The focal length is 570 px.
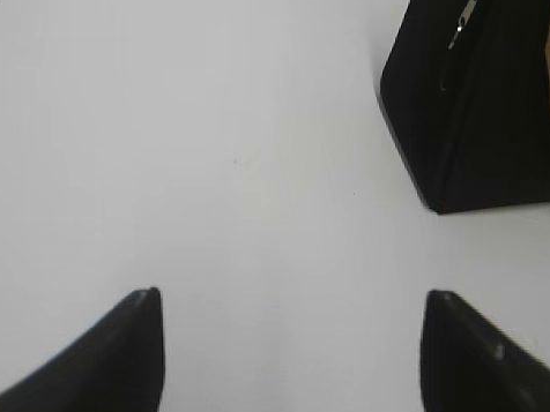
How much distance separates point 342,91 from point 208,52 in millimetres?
129

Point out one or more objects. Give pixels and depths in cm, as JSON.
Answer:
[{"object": "bag", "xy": [500, 83], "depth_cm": 31.2}]

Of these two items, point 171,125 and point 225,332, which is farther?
point 171,125

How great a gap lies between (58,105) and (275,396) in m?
0.286

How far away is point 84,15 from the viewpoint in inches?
21.14

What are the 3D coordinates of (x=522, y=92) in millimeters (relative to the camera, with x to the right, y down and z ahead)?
(141, -64, 319)

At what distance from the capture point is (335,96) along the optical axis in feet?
1.528

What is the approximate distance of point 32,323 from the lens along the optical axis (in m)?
0.325

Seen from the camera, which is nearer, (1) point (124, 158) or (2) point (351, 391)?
(2) point (351, 391)

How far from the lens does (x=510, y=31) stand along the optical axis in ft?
0.953

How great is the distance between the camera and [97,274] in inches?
13.66

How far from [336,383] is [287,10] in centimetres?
38.7

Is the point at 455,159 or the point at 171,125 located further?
the point at 171,125

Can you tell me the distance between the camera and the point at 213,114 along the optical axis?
447mm

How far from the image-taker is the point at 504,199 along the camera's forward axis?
0.382 metres

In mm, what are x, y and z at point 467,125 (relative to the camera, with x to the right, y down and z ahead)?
(115, -48, 336)

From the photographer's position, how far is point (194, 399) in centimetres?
29.6
